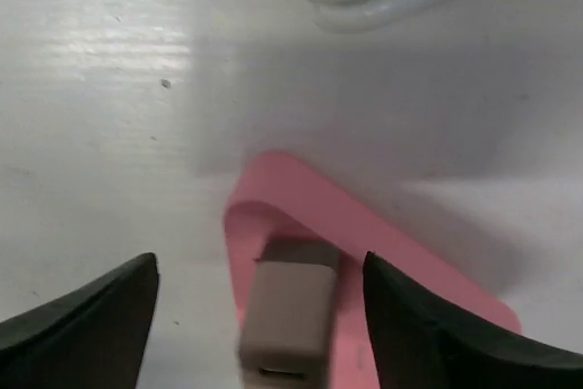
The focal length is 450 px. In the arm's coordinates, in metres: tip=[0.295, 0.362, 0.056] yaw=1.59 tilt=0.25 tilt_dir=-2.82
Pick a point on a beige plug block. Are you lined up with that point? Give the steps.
Beige plug block: at (284, 348)
Spot straight below the gripper: (258, 265)
Error right in the image ≈ 0.011 m
Error up in the image ≈ -0.001 m
Image right, in the arm's axes = (cos(yaw), sin(yaw)) = (cos(1.59), sin(1.59)) = (-0.019, 1.000)
Image up, in the arm's axes = (-sin(yaw), cos(yaw)) = (-1.000, -0.019)
Move = error right * image right + error up * image up = 0.011 * (-0.019, 1.000) + (-0.001) * (-1.000, -0.019) = (0.001, 0.011) m
Goal = tip + move = (0.295, 0.362) + (0.001, 0.011) = (0.296, 0.373) m
Length of the move = sqrt(0.001^2 + 0.011^2) = 0.011 m
Lined up (within 0.02 m)? 0.011 < 0.02, so yes
